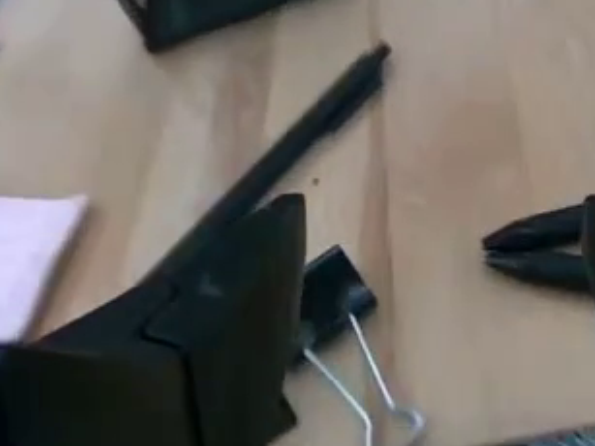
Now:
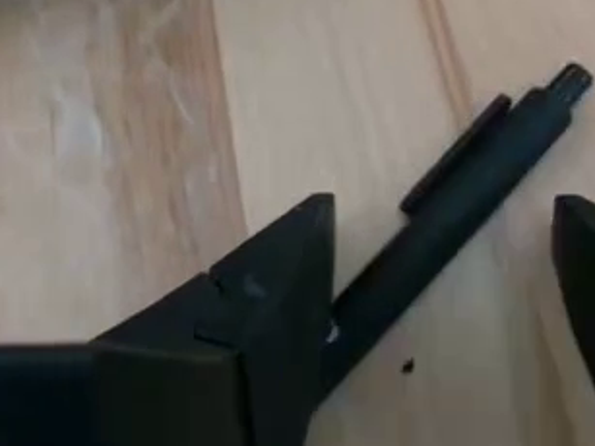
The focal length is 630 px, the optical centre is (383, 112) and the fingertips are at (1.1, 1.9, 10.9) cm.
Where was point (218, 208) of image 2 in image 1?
[253, 125]
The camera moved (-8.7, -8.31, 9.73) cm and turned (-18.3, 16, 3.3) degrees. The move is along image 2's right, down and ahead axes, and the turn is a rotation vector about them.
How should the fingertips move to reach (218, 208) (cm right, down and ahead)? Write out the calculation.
Match in image 1: (253, 125)
Lens distortion: small
Corrected for the turn = (253, 125) rotated by (18.3, -16, -3.3) degrees = (35, -79)
Disparity in y = -79 - 208 = -287 px
Pixels from centre = -79 - 112 = -191 px
Depth = (focal length * move down - pixels from centre * move ahead) / disparity = (630 * (-8.31) - (-191) * 9.73) / (-287) = (-5235.3 - (-1858.43)) / (-287) = -3376.87 / (-287) = 11.8 cm
Right of the camera = (x - centre x) * depth / focal length = (218 - 383) * 11.8 / 630 = -3.1 cm
Down from the camera = (y - centre y) * depth / focal length = (208 - 112) * 11.8 / 630 = 1.8 cm
Offset = (right, down, depth) - fingertips = (-3.1, 1.8, 11.8) - (1.1, 1.9, 10.9) = (-4.2, -0.1, 0.9) cm
Would closing now pinch that exact spot? maybe
